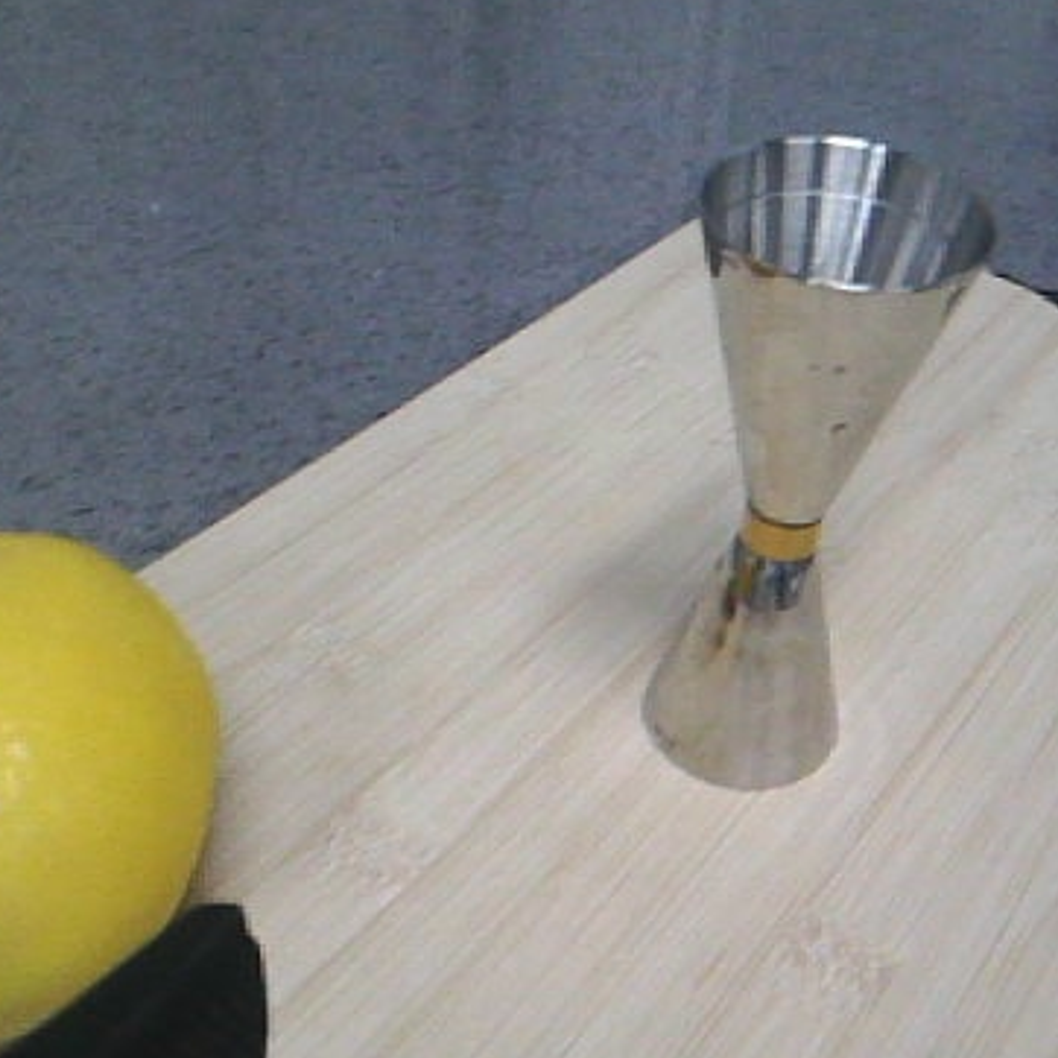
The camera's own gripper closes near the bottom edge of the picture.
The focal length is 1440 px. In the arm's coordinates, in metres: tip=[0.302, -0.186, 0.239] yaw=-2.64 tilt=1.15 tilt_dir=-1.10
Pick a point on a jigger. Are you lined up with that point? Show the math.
Jigger: pixel (843, 246)
Going straight down, the gripper lands: below the image
Offset right in the image ≈ 0.025 m
Offset up in the image ≈ 0.153 m
Image right, in the arm's axes = (cos(yaw), sin(yaw)) = (cos(-2.64), sin(-2.64)) = (-0.877, -0.481)
Image up, in the arm's axes = (-sin(yaw), cos(yaw)) = (0.481, -0.877)
Move = offset right · image right + offset up · image up = 0.025 · (-0.877, -0.481) + 0.153 · (0.481, -0.877) = (0.052, -0.146) m
Target = tip + move = (0.302, -0.186) + (0.052, -0.146) = (0.354, -0.332) m
Distance to move = √(0.052² + (-0.146)²) = 0.155 m
Lined up (within 0.02 m)? 0.155 ≥ 0.02, so no
